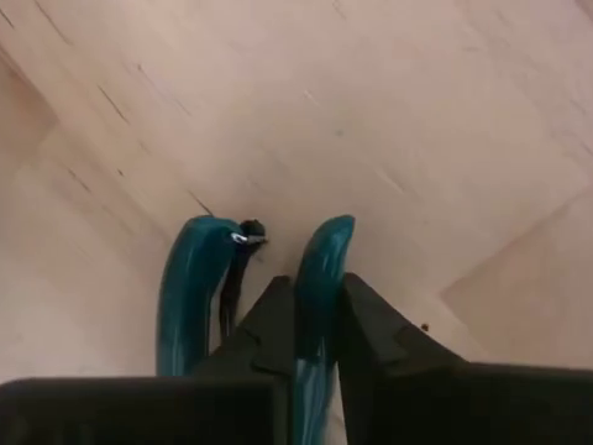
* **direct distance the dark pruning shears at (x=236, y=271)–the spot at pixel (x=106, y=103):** 57 millimetres
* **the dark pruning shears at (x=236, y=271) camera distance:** 109 millimetres
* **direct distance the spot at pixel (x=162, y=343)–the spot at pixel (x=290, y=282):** 37 millimetres
